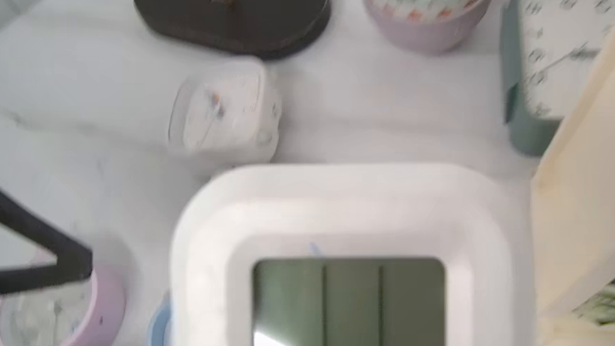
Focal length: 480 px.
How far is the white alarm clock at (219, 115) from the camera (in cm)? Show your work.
Actual size ≈ 9.5 cm
Endpoints: (169, 125), (280, 104)
Size in pixels = √((280 - 169)² + (125 - 104)²) = 113 px
Depth = focal length × actual size / size in pixels = 480 × 9.5 / 113 = 40.4 cm
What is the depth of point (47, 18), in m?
0.527
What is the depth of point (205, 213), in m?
0.075
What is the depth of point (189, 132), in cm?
39.8
